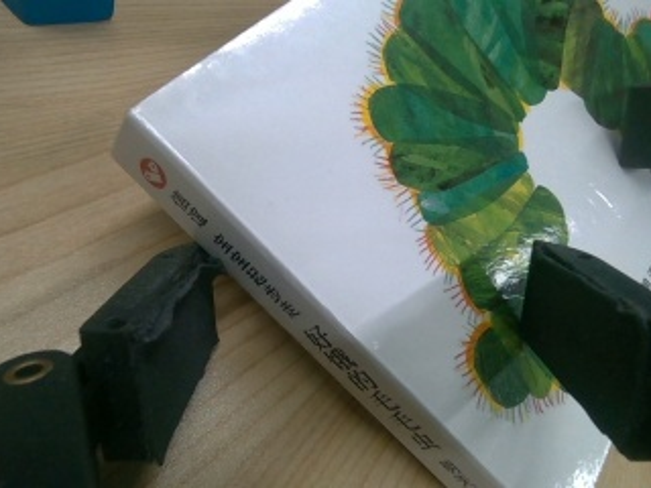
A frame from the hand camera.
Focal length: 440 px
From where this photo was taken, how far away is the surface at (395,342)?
3.2 inches.
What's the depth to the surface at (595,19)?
5.0 inches.
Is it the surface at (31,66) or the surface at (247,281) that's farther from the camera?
The surface at (31,66).
